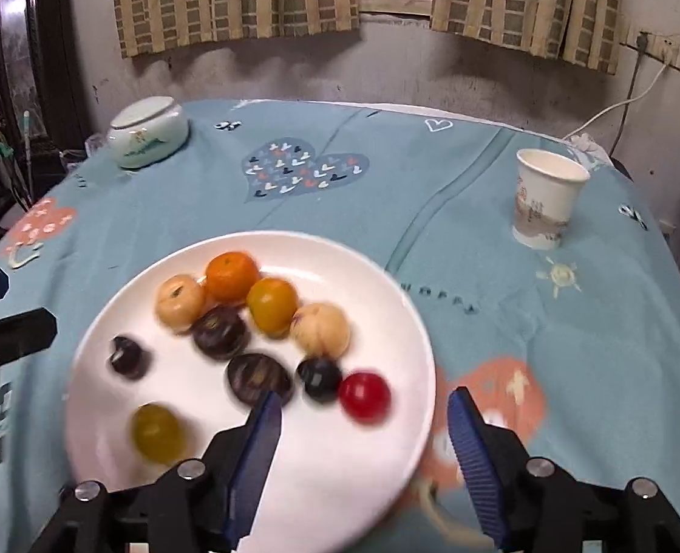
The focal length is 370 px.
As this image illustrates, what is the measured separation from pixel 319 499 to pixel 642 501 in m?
0.172

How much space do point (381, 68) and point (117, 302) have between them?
3.158 ft

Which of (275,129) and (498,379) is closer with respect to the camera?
(498,379)

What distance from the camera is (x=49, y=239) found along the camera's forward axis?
15.59 inches

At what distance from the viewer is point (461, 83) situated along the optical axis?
0.901m

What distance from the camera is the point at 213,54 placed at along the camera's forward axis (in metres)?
1.032

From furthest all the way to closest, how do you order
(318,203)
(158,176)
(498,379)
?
(158,176) > (318,203) > (498,379)

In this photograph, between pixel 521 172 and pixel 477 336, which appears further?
pixel 521 172

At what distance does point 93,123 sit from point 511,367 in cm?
183.9

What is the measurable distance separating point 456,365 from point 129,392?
239 mm

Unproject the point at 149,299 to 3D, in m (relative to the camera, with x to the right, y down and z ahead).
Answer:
(-0.158, 0.016, 0.280)

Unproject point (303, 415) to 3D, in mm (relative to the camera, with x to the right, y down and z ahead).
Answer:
(-24, 87, 223)

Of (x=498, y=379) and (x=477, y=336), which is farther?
(x=477, y=336)

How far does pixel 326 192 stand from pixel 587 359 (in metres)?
0.313

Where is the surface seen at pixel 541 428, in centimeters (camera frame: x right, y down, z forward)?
(12.1, 9.1, 18.9)

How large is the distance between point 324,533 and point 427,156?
1.411 feet

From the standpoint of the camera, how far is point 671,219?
2.788 ft

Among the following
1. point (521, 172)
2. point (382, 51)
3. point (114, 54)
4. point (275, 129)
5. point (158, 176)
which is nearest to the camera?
point (521, 172)

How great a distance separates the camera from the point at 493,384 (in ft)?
0.732

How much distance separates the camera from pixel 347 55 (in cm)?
94.4

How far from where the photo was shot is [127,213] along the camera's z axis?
411mm

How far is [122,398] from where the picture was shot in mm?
231

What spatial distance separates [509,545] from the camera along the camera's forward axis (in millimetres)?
57
